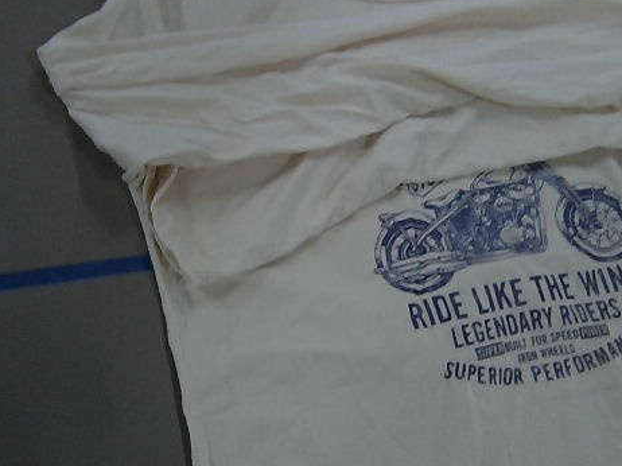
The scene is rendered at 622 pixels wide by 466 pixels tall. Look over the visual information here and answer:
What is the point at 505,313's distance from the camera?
37.7 centimetres

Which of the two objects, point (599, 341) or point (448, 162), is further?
point (448, 162)

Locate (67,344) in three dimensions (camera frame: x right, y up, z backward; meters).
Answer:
(-0.131, -0.060, -0.331)

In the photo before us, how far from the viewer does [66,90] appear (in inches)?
15.07

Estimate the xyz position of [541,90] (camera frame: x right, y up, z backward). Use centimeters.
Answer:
(16.0, 9.8, -44.7)

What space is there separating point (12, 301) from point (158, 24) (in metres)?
0.202

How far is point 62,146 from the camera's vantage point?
37.2 centimetres

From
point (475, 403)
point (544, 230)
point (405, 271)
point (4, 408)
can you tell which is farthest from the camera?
point (544, 230)

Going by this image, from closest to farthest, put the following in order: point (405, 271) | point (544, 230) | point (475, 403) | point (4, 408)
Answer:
point (4, 408), point (475, 403), point (405, 271), point (544, 230)

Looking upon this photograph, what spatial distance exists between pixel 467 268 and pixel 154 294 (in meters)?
0.188

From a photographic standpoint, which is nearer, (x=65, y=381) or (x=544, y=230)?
(x=65, y=381)

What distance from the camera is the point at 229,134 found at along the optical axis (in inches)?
15.51

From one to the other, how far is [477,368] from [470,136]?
15.5 centimetres

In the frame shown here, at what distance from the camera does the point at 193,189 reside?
14.81 inches

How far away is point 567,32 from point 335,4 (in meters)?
0.172

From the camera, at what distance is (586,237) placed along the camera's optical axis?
0.410 meters

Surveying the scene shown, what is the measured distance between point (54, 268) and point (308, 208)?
0.152 m

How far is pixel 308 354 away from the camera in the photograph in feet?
1.154

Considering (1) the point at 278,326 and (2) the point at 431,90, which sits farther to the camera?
(2) the point at 431,90

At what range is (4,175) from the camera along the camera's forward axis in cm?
35.8

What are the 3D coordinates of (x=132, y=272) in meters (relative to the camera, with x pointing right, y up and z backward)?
(-0.102, -0.023, -0.351)

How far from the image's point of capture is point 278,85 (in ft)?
1.357

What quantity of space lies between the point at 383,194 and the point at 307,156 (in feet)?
0.174
